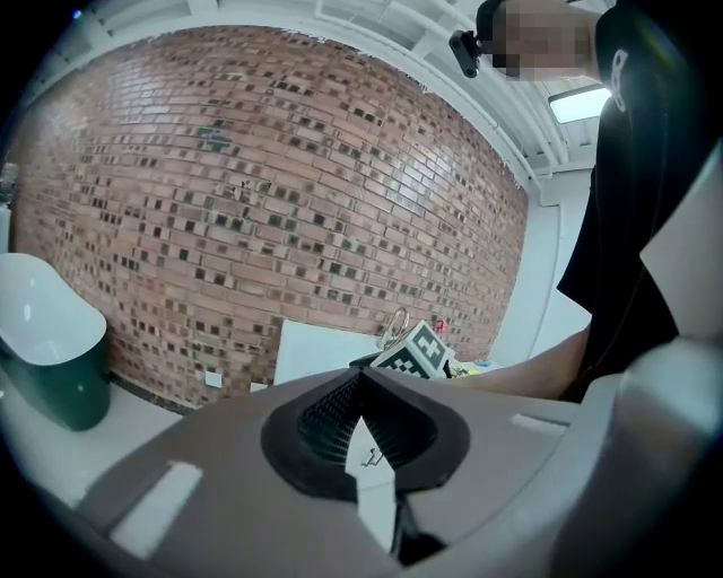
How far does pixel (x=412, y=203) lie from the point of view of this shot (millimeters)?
837 millimeters
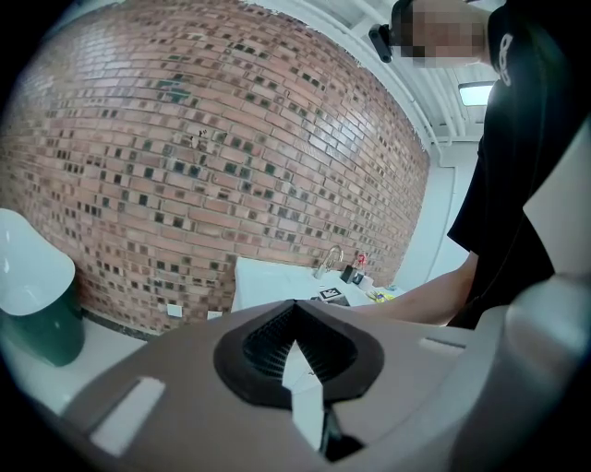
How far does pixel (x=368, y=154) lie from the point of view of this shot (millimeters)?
858 millimeters
